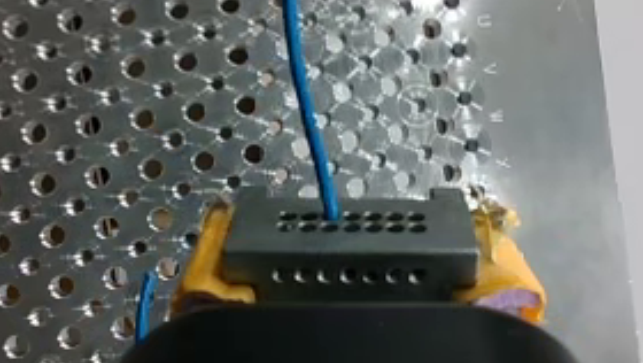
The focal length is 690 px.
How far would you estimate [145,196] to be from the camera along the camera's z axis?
275 mm

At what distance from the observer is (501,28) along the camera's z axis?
0.288 meters

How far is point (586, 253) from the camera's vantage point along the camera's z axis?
0.294 meters

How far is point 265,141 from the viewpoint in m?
0.279

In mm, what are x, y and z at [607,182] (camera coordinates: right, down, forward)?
(124, 0, 294)

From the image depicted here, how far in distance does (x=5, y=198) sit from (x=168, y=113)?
2.73 inches

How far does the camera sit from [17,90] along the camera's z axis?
0.269 m

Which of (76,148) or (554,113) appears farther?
(554,113)

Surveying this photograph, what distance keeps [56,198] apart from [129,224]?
0.095 feet

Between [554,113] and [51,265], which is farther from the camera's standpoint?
[554,113]

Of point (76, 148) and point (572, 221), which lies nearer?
point (76, 148)

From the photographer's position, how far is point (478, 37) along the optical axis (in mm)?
287

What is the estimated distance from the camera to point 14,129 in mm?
269

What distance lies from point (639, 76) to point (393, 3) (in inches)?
4.61

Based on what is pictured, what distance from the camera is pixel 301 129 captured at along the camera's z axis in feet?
0.921

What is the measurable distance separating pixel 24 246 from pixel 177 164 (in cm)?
6.6

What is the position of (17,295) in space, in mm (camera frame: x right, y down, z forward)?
(-117, 44, 271)

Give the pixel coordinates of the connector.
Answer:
(347, 244)
